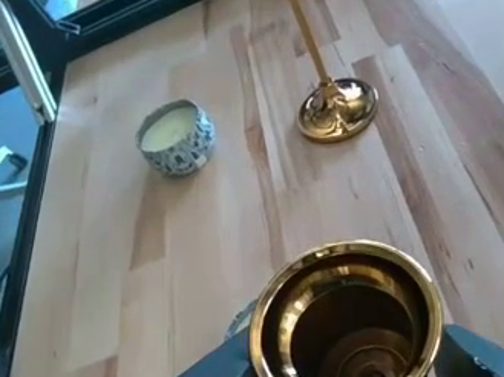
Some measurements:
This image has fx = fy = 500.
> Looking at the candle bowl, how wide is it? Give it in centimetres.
6.1
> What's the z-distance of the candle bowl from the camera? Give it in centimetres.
40.6
